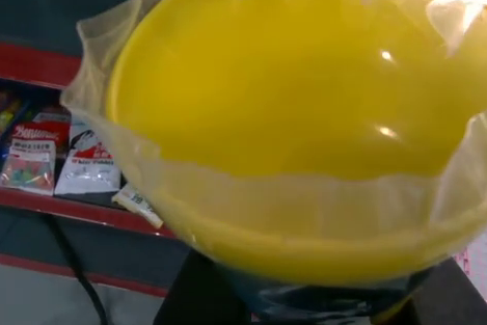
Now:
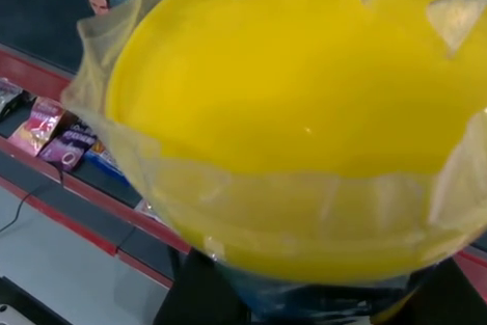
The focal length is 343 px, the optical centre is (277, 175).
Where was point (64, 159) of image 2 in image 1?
out of view
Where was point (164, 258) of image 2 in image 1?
[52, 247]
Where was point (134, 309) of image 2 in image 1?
[29, 308]
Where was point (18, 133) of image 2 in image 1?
out of view
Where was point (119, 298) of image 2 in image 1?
[9, 302]
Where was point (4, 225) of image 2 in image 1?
out of view
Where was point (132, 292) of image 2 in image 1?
[23, 292]
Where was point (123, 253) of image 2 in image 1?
[2, 255]
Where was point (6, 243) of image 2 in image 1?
out of view
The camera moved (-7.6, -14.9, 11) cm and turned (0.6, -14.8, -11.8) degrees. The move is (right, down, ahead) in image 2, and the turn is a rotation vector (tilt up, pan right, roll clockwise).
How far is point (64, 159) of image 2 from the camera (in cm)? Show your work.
In image 1: out of view, so can't triangulate
Depth by eye: about 82.2 cm
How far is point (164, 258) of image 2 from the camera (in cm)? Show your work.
In image 1: (52, 247)
Lens distortion: small
Corrected for the turn = (52, 247) rotated by (-0.6, 14.8, 11.8) degrees = (153, 208)
Shift in y = 208 - 258 = -50 px
Pixels from centre = 208 - 175 = 33 px
Depth = (focal length * move down - pixels from centre * move ahead) / shift = (343 * (-14.9) - 33 * 11) / (-50) = (-5110.7 - 363) / (-50) = -5473.7 / (-50) = 109.5 cm
